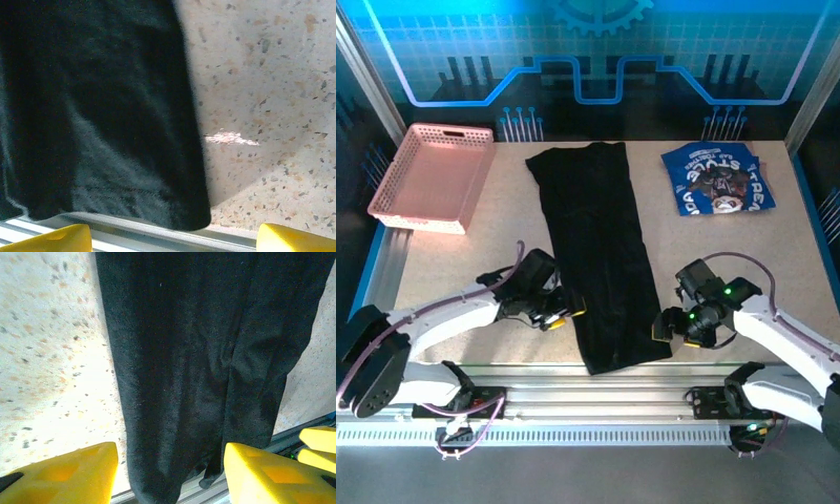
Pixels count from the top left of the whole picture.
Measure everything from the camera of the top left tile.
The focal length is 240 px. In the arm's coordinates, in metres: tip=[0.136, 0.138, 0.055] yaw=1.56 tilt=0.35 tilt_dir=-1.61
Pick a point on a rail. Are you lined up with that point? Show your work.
Rail: pixel (158, 242)
Going straight down, the gripper lands at: (198, 182)
Gap right in the image ~ -0.032 m
Gap up in the image ~ -0.072 m
Image right, in the arm's axes = (cos(yaw), sin(yaw)) = (cos(1.56), sin(1.56)) = (0.011, 1.000)
Image up, in the arm's axes = (-sin(yaw), cos(yaw)) = (-1.000, 0.011)
Move = gap right * image right + gap up * image up = -0.032 * (0.011, 1.000) + (-0.072) * (-1.000, 0.011) = (0.072, -0.033) m
New position = tip + move = (0.136, 0.138) + (0.072, -0.033) = (0.208, 0.105) m
Length of the move = sqrt(0.072**2 + (-0.033)**2) = 0.079 m
Lined up (within 0.02 m)? 0.079 >= 0.02, so no
